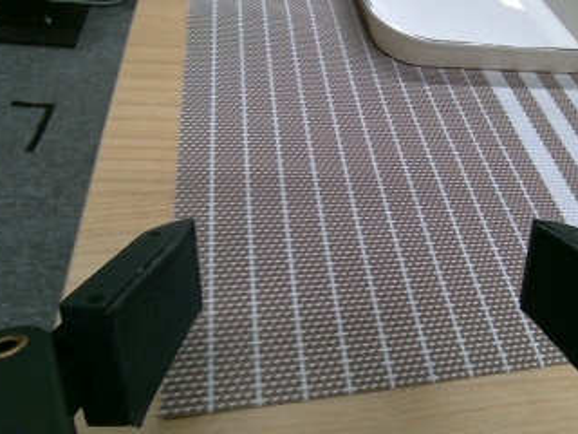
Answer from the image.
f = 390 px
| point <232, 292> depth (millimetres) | 125 |
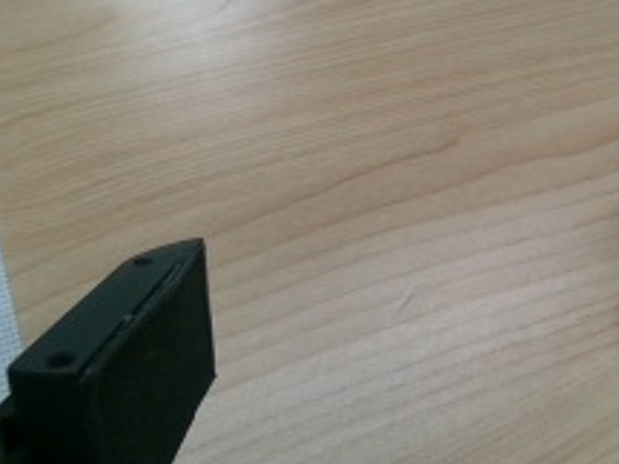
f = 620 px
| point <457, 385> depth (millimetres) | 159 |
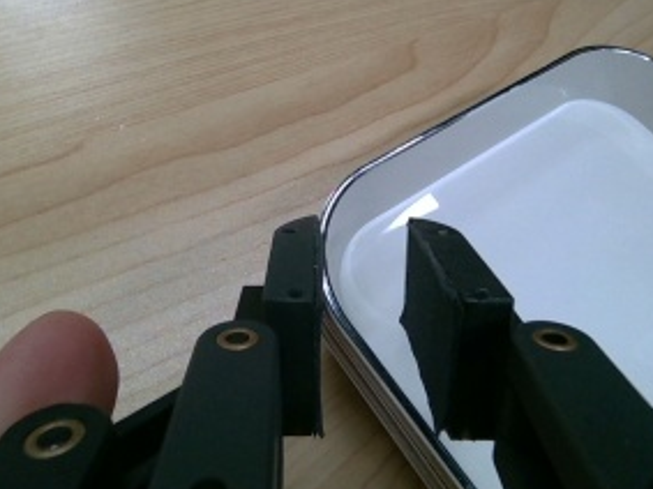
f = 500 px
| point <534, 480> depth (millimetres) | 63 |
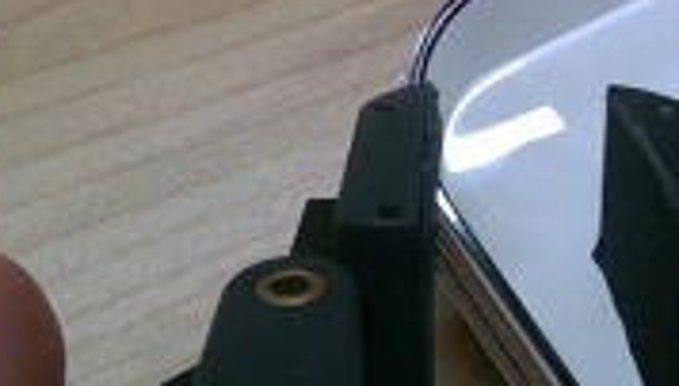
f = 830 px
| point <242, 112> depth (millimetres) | 145 |
